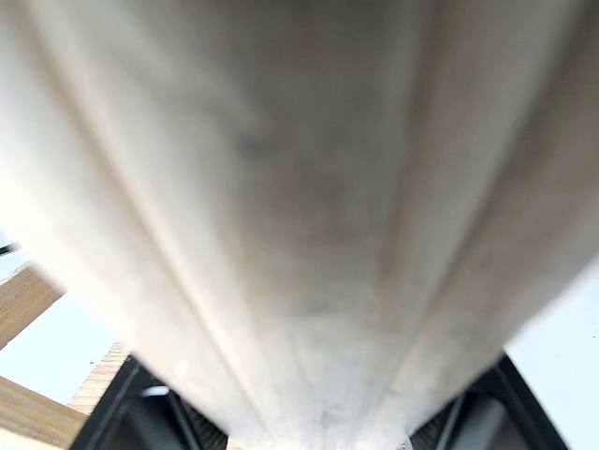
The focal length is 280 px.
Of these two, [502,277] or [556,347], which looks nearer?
[502,277]

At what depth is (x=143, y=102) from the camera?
0.116 feet

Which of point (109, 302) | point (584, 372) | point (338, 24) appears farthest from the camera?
point (584, 372)

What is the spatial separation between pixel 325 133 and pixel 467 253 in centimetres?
3.2

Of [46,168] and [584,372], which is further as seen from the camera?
[584,372]

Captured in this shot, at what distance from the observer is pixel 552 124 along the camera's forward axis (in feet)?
0.127

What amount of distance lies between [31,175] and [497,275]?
0.075m

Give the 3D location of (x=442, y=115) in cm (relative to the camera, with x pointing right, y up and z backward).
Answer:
(1.6, 1.5, -3.4)

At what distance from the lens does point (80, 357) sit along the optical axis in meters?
0.264

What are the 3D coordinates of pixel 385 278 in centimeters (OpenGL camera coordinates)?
(1.3, -0.6, -4.9)

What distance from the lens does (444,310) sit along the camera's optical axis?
0.170 ft

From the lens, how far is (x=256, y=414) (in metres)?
0.063

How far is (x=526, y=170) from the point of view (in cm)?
4.2

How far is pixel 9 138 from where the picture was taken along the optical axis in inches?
1.52

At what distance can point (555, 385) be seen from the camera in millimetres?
213

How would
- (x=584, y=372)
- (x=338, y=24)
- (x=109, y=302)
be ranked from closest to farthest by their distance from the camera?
(x=338, y=24) → (x=109, y=302) → (x=584, y=372)

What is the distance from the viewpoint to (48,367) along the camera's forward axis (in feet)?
0.838

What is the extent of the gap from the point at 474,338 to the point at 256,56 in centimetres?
5.8

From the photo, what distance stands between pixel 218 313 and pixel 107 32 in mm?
44

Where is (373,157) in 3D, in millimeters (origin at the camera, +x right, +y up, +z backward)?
(8, 10, -35)

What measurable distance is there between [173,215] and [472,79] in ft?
0.137

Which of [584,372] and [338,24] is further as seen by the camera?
[584,372]
